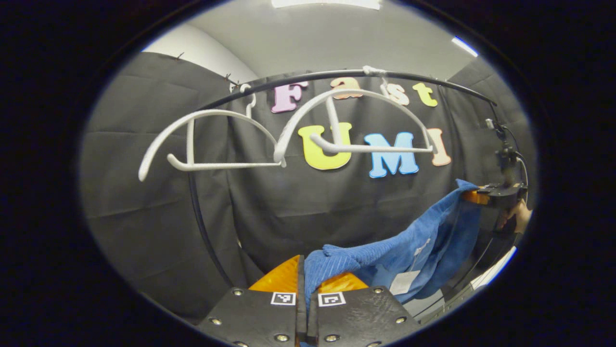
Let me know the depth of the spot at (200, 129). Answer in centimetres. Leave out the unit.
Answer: 75.3
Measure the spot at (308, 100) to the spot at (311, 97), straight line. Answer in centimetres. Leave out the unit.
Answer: 3.6
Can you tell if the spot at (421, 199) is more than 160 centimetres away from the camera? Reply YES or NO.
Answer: NO
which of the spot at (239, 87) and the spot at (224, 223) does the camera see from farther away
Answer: spot at (239, 87)
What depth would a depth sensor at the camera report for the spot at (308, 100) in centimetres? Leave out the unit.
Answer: 93.4
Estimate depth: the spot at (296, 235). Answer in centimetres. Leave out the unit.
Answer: 81.5
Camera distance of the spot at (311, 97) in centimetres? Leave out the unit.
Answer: 93.3
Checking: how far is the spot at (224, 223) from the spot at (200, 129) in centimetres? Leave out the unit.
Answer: 68.5
